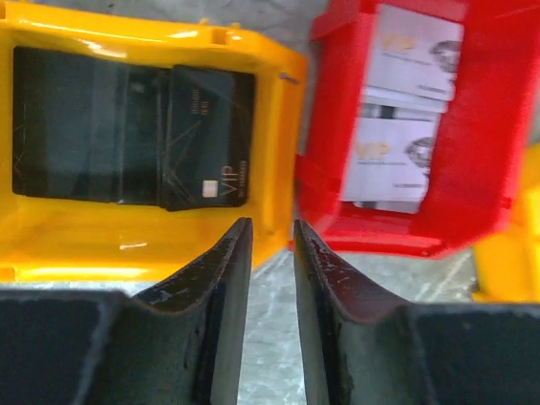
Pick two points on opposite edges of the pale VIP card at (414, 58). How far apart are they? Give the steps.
True size ~ 5.3 cm
Edge pixels: (408, 92), (423, 15)
Apparent size = sqrt((423 - 408)**2 + (92 - 15)**2) = 78 px
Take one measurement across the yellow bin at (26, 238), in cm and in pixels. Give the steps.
True size ~ 12.2 cm
Edge pixels: (138, 19), (138, 279)
Apparent size = 279 - 19 = 260 px
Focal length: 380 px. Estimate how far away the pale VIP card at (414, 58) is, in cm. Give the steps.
Depth = focal length * true size / apparent size = 380 * 5.3 / 78 = 25.8 cm
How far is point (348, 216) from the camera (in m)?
0.27
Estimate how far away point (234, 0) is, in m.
0.24
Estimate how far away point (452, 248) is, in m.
0.25
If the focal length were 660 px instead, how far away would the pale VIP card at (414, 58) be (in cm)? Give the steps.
Depth = focal length * true size / apparent size = 660 * 5.3 / 78 = 44.8 cm
